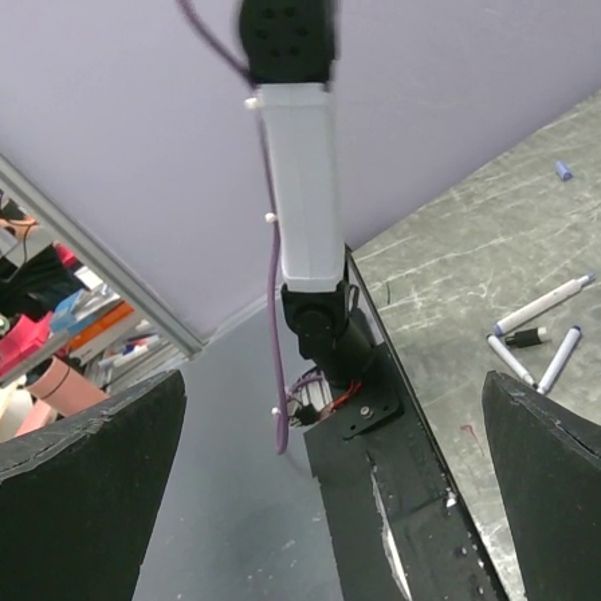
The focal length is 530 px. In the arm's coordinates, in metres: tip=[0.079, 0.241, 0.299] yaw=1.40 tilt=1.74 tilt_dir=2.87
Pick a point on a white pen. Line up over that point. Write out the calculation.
White pen: pixel (561, 294)
Spot straight below the gripper: below the picture
Error right in the picture ≈ 0.072 m
Error up in the picture ≈ 0.320 m
Picture right, in the arm's axes = (cos(yaw), sin(yaw)) = (cos(1.40), sin(1.40)) = (0.170, 0.985)
Picture up, in the arm's axes = (-sin(yaw), cos(yaw)) = (-0.985, 0.170)
Move = error right * picture right + error up * picture up = 0.072 * (0.170, 0.985) + 0.320 * (-0.985, 0.170) = (-0.303, 0.125) m
New position = tip + move = (0.079, 0.241) + (-0.303, 0.125) = (-0.224, 0.366) m
Distance to move = sqrt((-0.303)^2 + 0.125^2) = 0.328 m
Lined up to begin with (within 0.02 m)? 0.328 >= 0.02, so no
